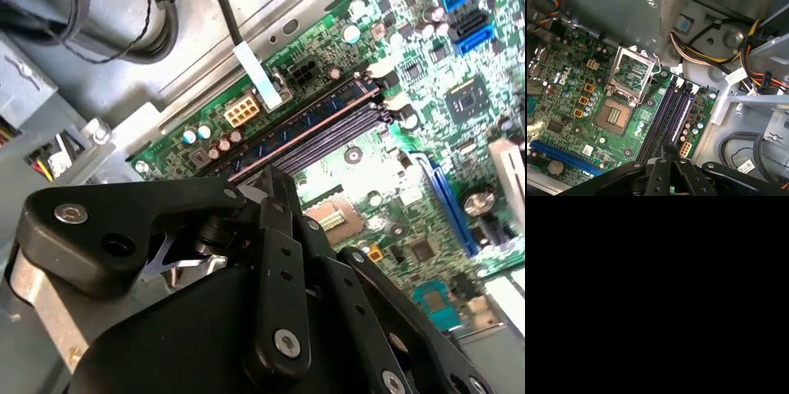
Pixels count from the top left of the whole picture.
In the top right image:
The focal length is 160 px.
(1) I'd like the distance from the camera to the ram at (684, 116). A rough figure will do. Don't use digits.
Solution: twenty centimetres
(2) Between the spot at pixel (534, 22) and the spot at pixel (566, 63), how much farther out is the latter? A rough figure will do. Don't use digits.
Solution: five centimetres
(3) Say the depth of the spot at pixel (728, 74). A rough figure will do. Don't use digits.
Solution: twenty-two centimetres
